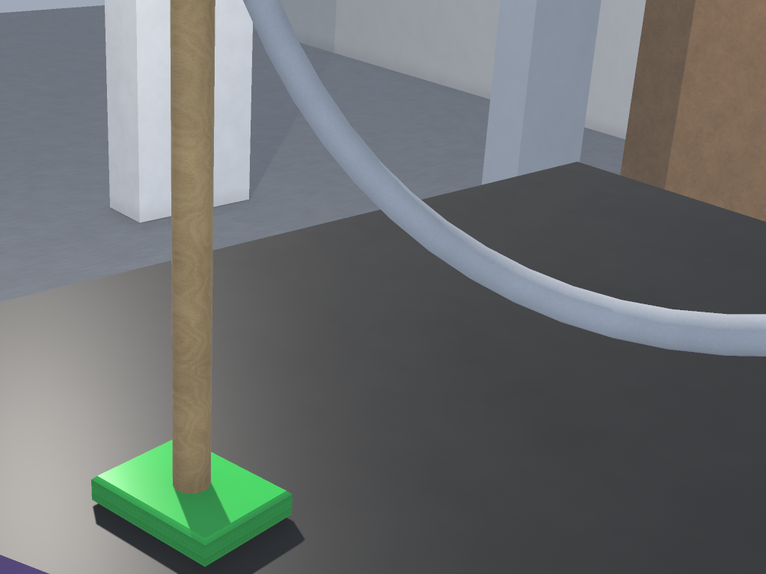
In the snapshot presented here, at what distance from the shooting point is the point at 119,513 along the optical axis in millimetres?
540

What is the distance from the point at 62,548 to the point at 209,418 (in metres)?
0.085

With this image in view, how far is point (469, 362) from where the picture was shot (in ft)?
2.351

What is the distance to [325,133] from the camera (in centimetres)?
42.8

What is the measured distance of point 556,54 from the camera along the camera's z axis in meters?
2.368

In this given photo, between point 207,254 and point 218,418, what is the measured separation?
16.1 cm

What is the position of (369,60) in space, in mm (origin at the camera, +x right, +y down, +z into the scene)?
(-55, -894, 4660)

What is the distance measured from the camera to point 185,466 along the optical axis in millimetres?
533

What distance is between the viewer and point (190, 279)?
1.631ft

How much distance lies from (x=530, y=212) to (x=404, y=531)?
48.6 cm

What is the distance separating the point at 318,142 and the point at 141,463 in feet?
10.036

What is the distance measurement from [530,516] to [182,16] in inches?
11.15

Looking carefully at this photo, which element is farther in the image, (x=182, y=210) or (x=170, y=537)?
(x=170, y=537)

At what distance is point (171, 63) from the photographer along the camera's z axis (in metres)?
0.466

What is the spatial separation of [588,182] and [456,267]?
0.692m

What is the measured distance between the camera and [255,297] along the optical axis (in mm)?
785

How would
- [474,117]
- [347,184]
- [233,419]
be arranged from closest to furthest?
[233,419] → [347,184] → [474,117]

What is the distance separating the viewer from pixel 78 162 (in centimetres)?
323.4

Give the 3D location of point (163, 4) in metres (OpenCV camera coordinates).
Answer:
(-0.496, -0.638, 2.666)

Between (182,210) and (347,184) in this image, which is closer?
(182,210)

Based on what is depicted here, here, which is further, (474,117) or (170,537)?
(474,117)

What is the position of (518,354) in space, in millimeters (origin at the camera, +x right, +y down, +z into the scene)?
(84, 42, 731)

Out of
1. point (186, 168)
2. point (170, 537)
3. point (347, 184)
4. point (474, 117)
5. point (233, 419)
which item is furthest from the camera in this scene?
point (474, 117)
